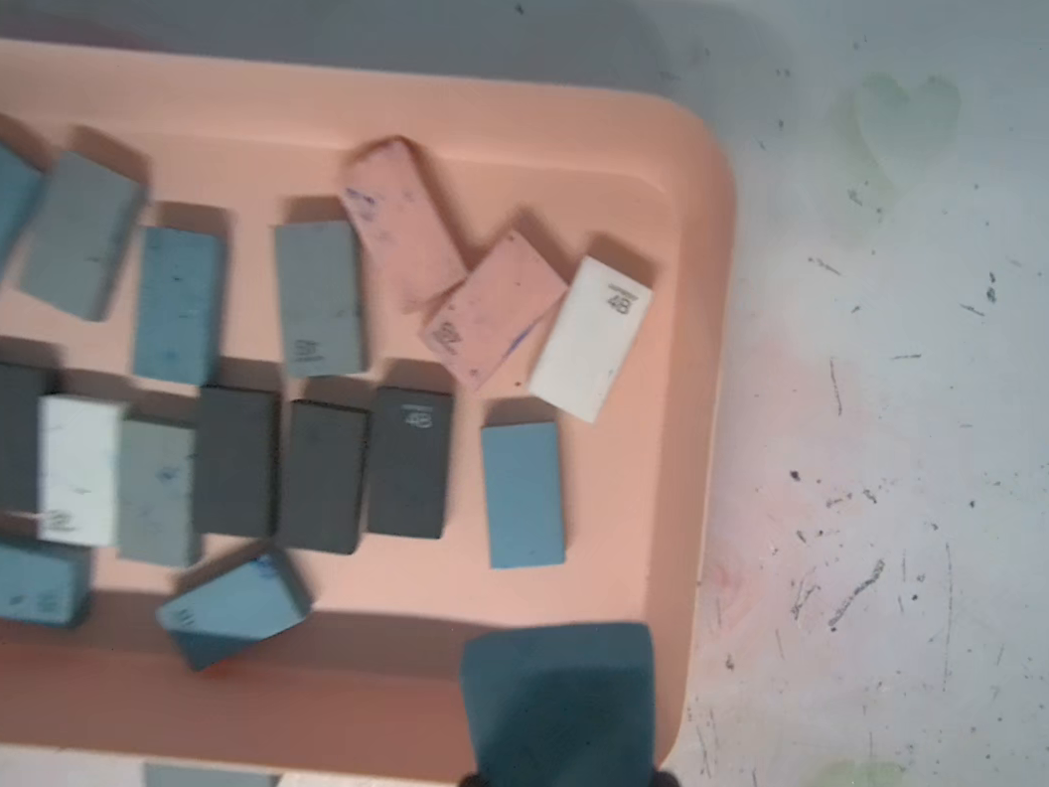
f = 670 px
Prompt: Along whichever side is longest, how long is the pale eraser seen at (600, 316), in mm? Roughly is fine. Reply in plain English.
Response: About 45 millimeters.

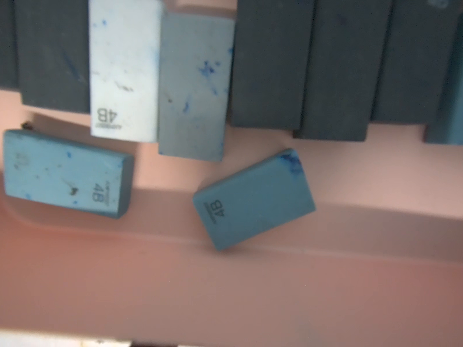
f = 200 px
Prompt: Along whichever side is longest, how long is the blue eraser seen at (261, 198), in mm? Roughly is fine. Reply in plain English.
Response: About 43 millimeters.

